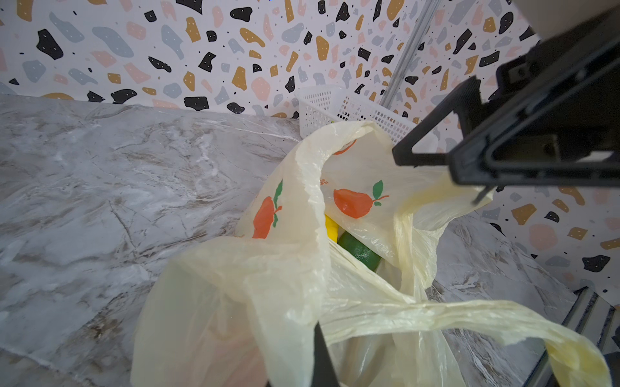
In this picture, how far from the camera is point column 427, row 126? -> about 176 mm
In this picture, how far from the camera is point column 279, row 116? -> about 704 mm
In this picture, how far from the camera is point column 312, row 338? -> about 68 mm
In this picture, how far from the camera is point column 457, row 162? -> about 96 mm
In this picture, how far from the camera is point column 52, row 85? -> about 429 mm
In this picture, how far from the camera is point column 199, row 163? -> about 412 mm
